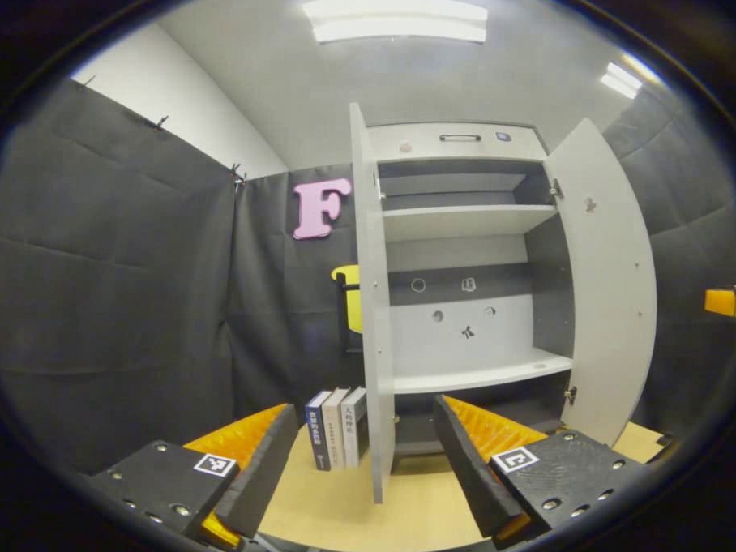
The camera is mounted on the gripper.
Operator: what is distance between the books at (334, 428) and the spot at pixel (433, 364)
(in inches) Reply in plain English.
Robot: From the books at (334, 428) to the spot at pixel (433, 364) it is 15.8 in.
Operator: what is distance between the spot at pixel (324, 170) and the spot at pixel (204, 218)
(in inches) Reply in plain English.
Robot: From the spot at pixel (324, 170) to the spot at pixel (204, 218) it is 25.9 in.
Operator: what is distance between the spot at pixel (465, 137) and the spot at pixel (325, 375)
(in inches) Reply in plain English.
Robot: From the spot at pixel (465, 137) to the spot at pixel (325, 375) it is 44.9 in.
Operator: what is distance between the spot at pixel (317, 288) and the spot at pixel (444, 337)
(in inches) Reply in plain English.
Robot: From the spot at pixel (317, 288) to the spot at pixel (444, 337) it is 23.1 in.
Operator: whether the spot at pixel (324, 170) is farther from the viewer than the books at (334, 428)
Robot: Yes
